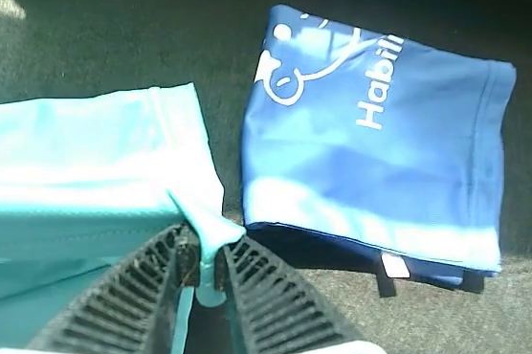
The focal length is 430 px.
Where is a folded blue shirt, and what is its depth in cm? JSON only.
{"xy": [379, 165], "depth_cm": 27.9}
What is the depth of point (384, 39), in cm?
30.9
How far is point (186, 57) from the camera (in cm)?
29.5
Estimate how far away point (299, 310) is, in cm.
9.5
